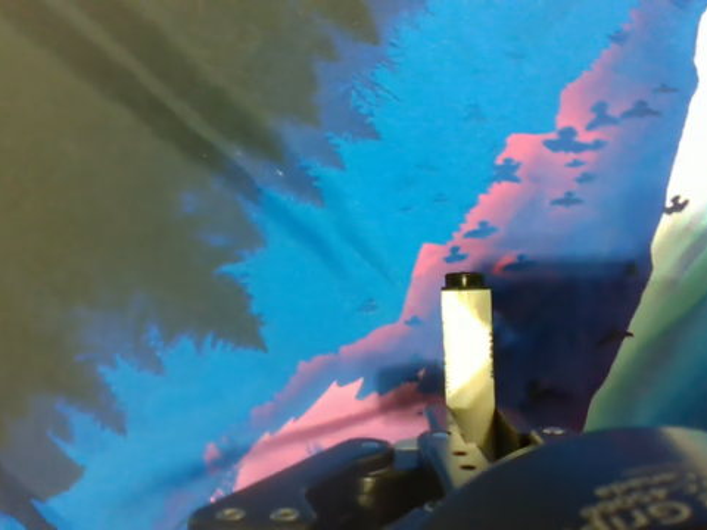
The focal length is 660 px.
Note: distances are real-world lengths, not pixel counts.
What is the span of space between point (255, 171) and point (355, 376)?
0.126 metres

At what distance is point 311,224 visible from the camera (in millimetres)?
367

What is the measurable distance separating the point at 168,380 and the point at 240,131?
0.471 feet

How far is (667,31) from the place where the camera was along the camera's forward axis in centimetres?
35.8

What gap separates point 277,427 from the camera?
37.3 centimetres

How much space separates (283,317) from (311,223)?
55mm

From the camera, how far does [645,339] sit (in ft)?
1.212

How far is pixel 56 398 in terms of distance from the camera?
374 millimetres

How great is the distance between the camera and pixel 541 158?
36.4 centimetres

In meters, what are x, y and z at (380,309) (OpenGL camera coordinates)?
(0.015, -0.025, -0.370)

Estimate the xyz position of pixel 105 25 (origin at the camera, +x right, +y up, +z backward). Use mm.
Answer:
(-131, 127, -356)

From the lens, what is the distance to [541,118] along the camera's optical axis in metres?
0.363

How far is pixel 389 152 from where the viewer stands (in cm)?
36.4

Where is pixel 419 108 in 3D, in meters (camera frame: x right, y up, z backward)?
(0.036, 0.085, -0.363)

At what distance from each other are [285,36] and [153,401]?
0.213m

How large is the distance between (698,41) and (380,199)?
190mm

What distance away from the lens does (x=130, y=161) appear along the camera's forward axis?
1.192 ft
